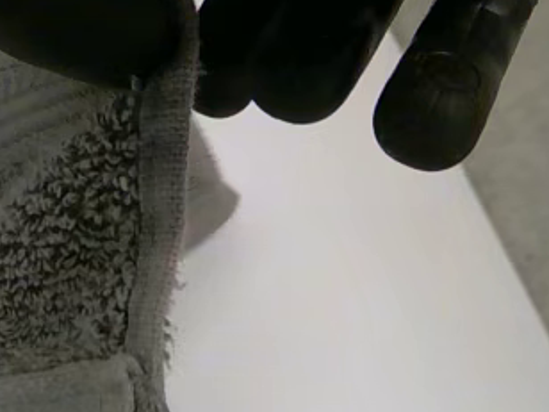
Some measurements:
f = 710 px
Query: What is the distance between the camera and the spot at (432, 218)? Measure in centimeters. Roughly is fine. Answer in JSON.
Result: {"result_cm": 62}
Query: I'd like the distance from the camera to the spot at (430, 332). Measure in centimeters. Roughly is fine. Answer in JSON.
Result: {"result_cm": 54}
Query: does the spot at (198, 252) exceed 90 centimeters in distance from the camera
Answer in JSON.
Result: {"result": false}
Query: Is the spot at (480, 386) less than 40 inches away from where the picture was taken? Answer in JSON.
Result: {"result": true}
